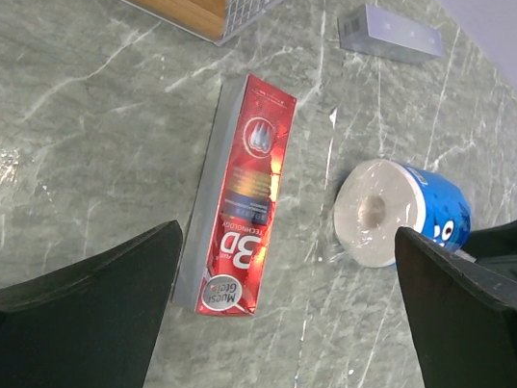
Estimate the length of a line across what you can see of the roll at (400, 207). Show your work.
True size ≈ 14.3 cm
Edges: (334, 223), (461, 193)
Size in the image = √((461 − 334)² + (223 − 193)²) = 130 px
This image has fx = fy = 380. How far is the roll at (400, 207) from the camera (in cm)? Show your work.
Depth = focal length × true size / size in the image = 380 × 14.3 / 130 = 41.8 cm
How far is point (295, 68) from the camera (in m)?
0.403
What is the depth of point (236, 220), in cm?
30.3
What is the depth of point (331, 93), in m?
0.439
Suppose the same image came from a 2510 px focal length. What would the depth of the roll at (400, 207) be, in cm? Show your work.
Depth = focal length × true size / size in the image = 2510 × 14.3 / 130 = 276.1 cm
